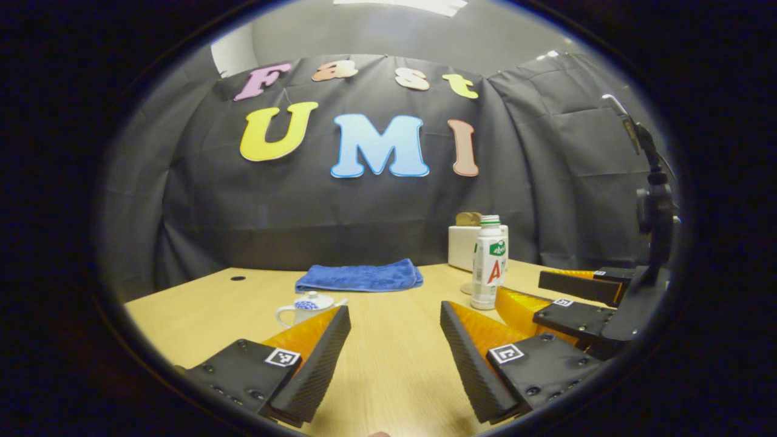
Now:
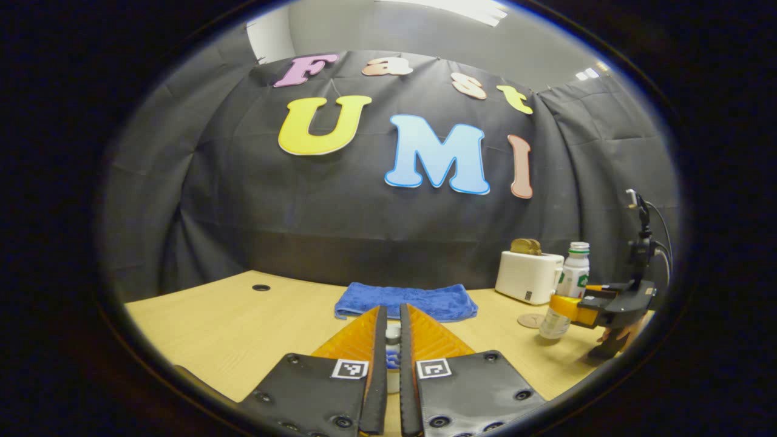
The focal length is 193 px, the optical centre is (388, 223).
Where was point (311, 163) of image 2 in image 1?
[269, 166]
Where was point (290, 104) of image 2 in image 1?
[248, 116]
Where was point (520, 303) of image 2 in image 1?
[468, 273]
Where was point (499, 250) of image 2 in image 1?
[446, 225]
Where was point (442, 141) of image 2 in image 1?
[381, 133]
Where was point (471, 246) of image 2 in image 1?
[417, 225]
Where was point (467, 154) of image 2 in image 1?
[405, 142]
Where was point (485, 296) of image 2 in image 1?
[438, 269]
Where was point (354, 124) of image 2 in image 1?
[302, 128]
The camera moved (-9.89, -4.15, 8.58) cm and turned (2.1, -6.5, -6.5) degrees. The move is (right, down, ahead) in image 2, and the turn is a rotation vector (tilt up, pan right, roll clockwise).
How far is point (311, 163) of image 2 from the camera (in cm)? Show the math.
Same point in image 1: (269, 166)
Lens distortion: too large to triangulate
Depth ≈ 60.4 cm
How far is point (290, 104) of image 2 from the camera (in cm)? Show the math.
Same point in image 1: (248, 116)
Lens distortion: too large to triangulate
Depth ≈ 61.0 cm
